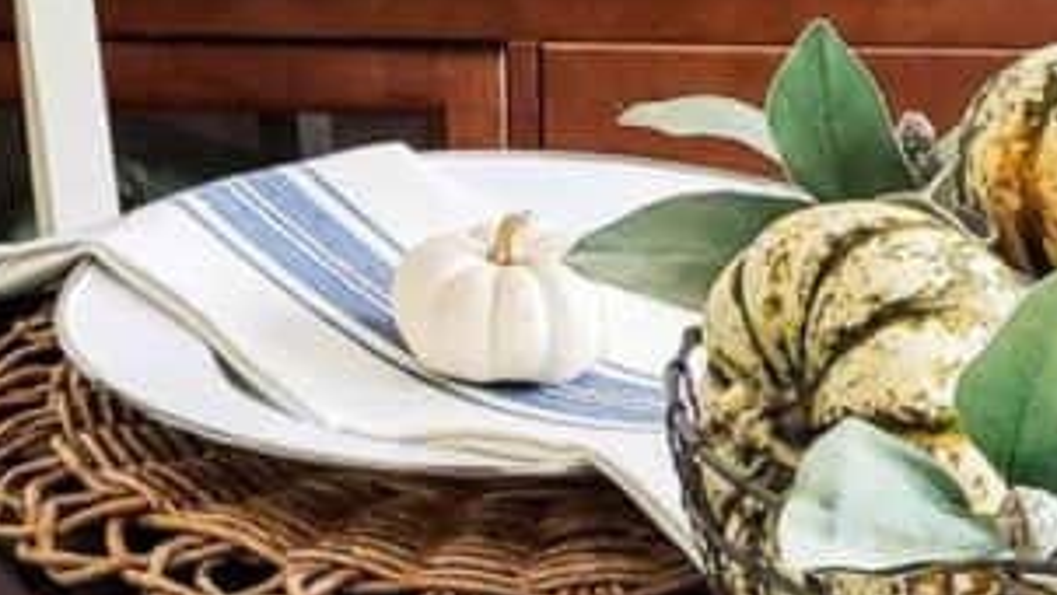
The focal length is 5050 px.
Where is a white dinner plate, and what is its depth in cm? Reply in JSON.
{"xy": [264, 428], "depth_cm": 194.9}
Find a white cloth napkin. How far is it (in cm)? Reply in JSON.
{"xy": [348, 330], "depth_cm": 202.8}
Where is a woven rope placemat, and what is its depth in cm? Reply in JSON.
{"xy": [292, 526], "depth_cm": 193.0}
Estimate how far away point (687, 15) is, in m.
2.969
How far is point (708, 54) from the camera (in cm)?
297.8
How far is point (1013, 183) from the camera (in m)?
1.700
